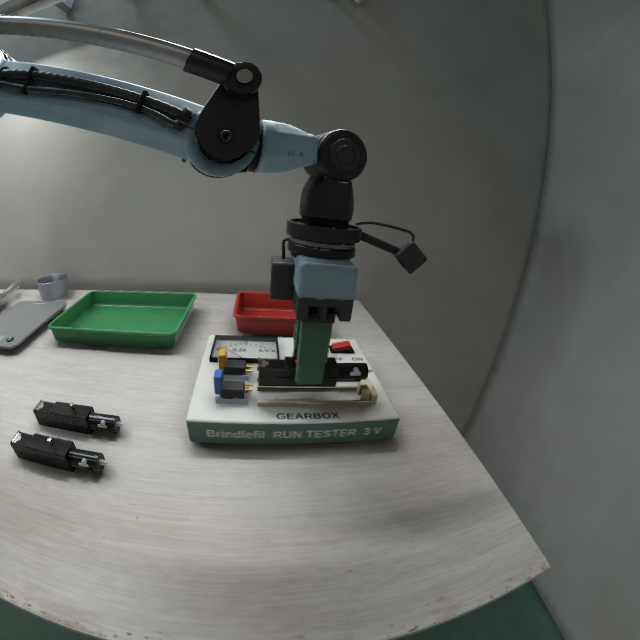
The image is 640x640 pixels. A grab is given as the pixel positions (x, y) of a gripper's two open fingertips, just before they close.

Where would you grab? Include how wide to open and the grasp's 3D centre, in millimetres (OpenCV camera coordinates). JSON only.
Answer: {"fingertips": [[63, 440], [95, 405]], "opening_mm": 71, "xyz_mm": [-286, 122, 281]}

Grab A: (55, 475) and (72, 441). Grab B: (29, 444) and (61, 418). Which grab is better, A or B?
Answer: A

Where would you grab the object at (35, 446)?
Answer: [[42, 480], [63, 433]]

